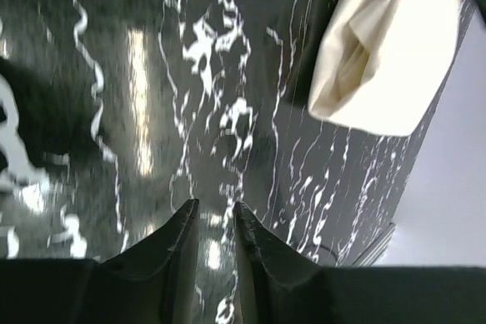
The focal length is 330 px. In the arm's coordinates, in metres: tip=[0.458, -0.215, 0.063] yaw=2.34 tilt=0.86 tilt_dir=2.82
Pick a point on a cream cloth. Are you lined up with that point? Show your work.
Cream cloth: at (388, 47)
Where the gripper would land if lowered vertically: (153, 171)
Error right in the picture ≈ 0.164 m
Error up in the picture ≈ 0.056 m
Picture right, in the arm's axes = (cos(yaw), sin(yaw)) = (cos(2.34), sin(2.34)) = (-0.696, 0.718)
Picture up, in the arm's axes = (-sin(yaw), cos(yaw)) = (-0.718, -0.696)
Move = error right * picture right + error up * picture up = 0.164 * (-0.696, 0.718) + 0.056 * (-0.718, -0.696) = (-0.154, 0.079) m
New position = tip + move = (0.458, -0.215) + (-0.154, 0.079) = (0.304, -0.136) m
Distance to move = sqrt((-0.154)^2 + 0.079^2) = 0.173 m
Lined up (within 0.02 m)? 0.173 >= 0.02, so no
